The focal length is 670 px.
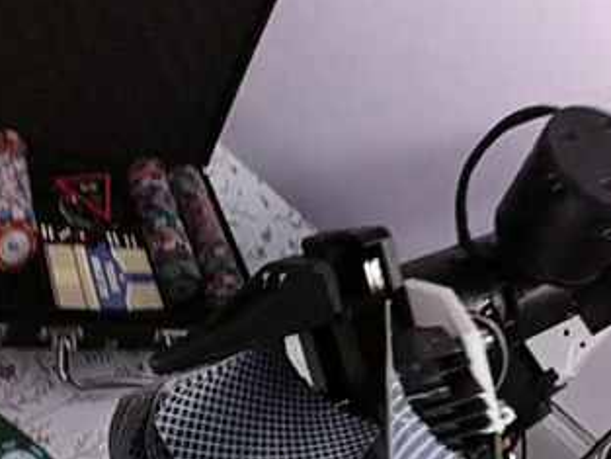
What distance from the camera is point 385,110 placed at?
2.567ft

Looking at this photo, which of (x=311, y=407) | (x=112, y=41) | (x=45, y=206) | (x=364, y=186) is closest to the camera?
(x=311, y=407)

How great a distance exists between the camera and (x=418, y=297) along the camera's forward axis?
25.0 cm

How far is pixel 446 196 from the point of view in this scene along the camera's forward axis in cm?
78.9

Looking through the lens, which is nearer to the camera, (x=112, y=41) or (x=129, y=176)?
(x=112, y=41)

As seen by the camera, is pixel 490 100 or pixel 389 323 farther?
pixel 490 100

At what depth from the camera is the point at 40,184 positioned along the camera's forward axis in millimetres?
547

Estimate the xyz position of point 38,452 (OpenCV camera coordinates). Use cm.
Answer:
(-16.4, 12.9, 36.4)

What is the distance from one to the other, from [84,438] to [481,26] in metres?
0.58

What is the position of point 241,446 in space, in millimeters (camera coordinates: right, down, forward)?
(-22, 71, 211)

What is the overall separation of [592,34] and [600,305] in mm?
462

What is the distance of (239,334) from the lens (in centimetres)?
24.6

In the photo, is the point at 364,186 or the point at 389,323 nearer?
the point at 389,323

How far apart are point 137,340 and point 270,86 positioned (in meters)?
0.43

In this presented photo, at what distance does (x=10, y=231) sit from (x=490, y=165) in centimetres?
52.9

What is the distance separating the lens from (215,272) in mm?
575

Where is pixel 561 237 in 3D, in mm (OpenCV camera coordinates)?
(101, 2, 251)

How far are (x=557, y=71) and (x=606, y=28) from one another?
7.4 centimetres

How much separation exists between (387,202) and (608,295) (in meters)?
0.52

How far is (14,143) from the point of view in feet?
1.74

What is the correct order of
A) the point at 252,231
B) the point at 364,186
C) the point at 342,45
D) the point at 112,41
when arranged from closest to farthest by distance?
the point at 112,41 → the point at 252,231 → the point at 342,45 → the point at 364,186

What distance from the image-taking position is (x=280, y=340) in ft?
0.85

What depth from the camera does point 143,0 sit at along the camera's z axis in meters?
0.57
